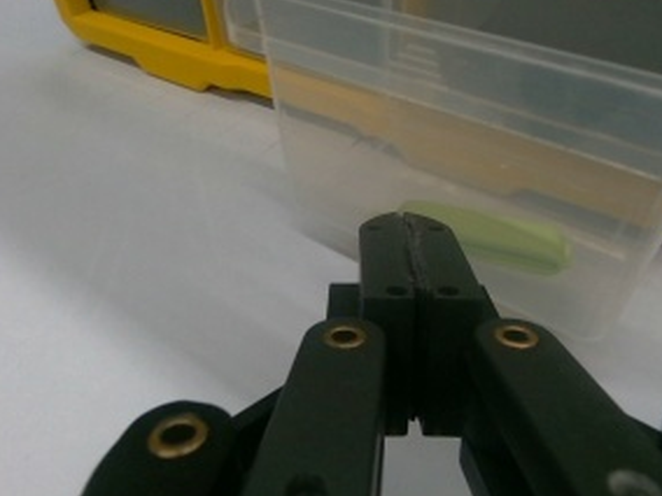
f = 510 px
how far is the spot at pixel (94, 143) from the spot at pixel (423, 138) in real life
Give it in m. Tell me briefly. Straight line: 0.209 m.
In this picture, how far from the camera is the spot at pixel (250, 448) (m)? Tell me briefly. About 0.066 m from the camera.
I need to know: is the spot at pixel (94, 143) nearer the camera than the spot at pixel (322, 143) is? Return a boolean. false
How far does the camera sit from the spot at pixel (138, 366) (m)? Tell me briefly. The depth is 0.172 m.
